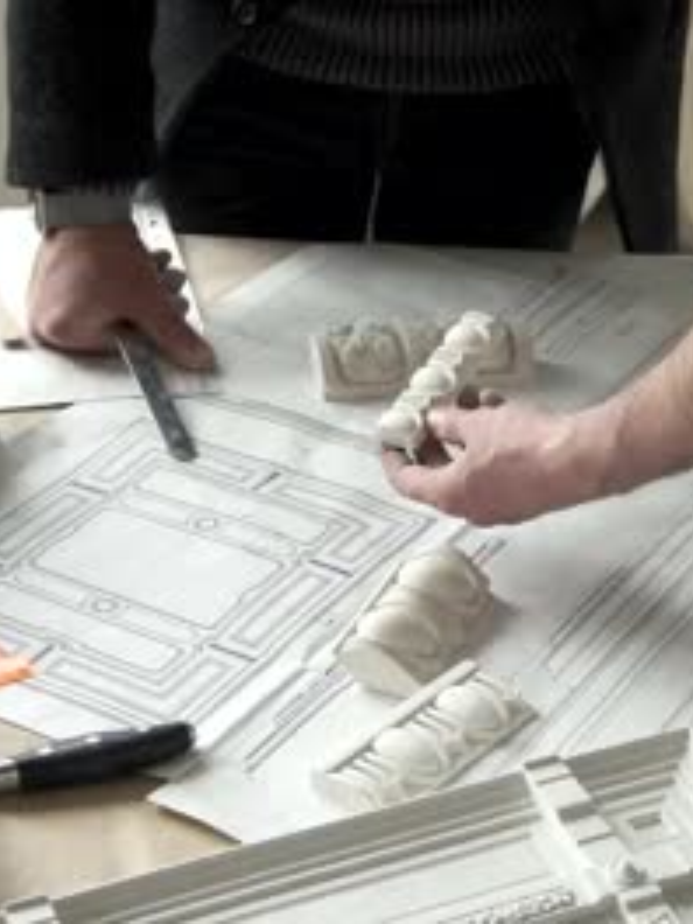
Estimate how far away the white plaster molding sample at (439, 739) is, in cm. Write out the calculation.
Edge pixels: (340, 809), (503, 683)
Physical size ≈ 10.5 cm
Size in pixels = √((503 - 340)² + (809 - 683)²) = 206 px
Focal length ≈ 1910 px
Depth = focal length × physical size / size in pixels = 1910 × 10.5 / 206 = 97.4 cm
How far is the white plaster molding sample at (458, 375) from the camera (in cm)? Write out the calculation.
Edge pixels: (376, 438), (519, 329)
Physical size ≈ 12.1 cm
Size in pixels = √((519 - 376)² + (438 - 329)²) = 180 px
Depth = focal length × physical size / size in pixels = 1910 × 12.1 / 180 = 128.4 cm
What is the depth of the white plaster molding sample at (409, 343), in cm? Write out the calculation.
Edge pixels: (313, 364), (533, 350)
Physical size ≈ 15.0 cm
Size in pixels = √((533 - 313)² + (364 - 350)²) = 220 px
Depth = focal length × physical size / size in pixels = 1910 × 15.0 / 220 = 130.2 cm
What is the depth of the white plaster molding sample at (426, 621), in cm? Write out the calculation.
Edge pixels: (475, 562), (364, 689)
Physical size ≈ 9.2 cm
Size in pixels = √((475 - 364)² + (689 - 562)²) = 169 px
Depth = focal length × physical size / size in pixels = 1910 × 9.2 / 169 = 104.0 cm
